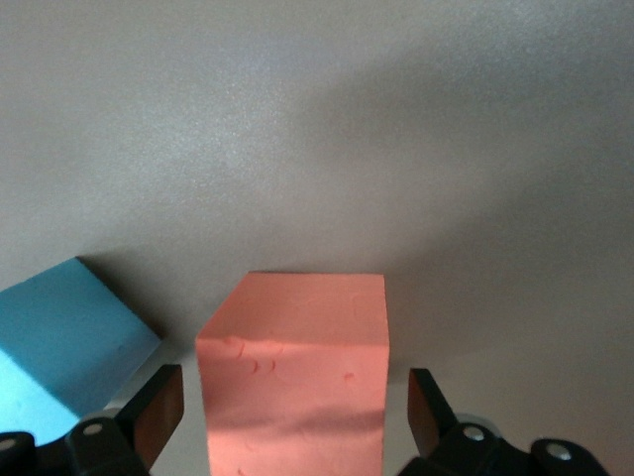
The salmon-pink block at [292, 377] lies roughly 0.05 meters from the fingertips.
